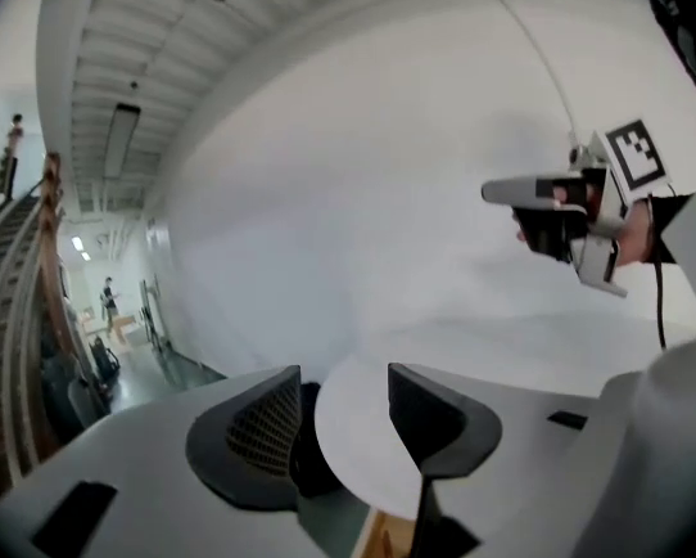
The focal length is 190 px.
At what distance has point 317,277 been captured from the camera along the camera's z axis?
83.1cm

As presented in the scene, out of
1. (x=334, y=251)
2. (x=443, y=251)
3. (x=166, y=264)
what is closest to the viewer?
(x=443, y=251)

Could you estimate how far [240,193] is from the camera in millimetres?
924

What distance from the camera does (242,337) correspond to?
118.9 centimetres

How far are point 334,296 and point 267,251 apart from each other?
16.50 inches

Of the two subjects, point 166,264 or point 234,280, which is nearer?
point 234,280

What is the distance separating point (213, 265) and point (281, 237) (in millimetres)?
688

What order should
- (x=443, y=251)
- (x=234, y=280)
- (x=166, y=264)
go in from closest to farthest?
(x=443, y=251)
(x=234, y=280)
(x=166, y=264)

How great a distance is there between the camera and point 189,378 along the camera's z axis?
155.8 centimetres

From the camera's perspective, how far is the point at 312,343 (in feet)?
3.06

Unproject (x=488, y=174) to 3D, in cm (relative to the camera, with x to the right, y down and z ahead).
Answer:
(44.7, -32.8, 48.9)

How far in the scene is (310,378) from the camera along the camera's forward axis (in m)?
1.00

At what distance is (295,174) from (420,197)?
1.748 ft

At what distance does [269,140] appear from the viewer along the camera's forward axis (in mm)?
780

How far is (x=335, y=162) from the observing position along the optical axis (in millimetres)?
683

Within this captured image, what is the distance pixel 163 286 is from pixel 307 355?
6.981 feet

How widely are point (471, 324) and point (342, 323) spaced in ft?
1.69

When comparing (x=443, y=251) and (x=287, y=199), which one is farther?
(x=287, y=199)

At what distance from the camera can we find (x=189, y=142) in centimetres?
107.2

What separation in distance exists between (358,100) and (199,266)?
1.49 metres

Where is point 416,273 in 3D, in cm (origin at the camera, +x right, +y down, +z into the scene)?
(24.3, -2.0, 66.2)

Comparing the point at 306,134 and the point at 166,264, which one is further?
the point at 166,264

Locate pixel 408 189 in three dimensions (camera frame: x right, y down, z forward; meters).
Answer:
(0.209, -0.303, 0.606)
